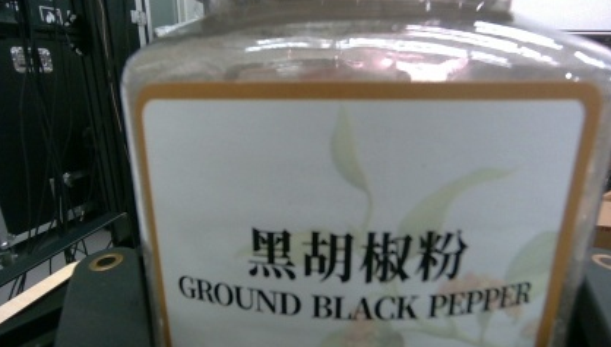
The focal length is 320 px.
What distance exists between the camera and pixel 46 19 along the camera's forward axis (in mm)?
886

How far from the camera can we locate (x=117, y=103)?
1.068 m

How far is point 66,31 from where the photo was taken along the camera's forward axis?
3.055 feet

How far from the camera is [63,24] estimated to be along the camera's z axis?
924 millimetres

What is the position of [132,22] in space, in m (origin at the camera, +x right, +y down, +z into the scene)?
(-1.030, -0.896, 1.869)

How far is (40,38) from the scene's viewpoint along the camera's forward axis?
861mm

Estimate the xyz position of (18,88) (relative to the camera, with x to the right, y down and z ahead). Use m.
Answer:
(-1.256, -0.371, 1.372)

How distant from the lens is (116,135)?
3.665 ft

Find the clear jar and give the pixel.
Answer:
(360, 180)

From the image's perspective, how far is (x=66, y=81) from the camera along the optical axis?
0.977 metres

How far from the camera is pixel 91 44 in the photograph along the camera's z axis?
968 millimetres
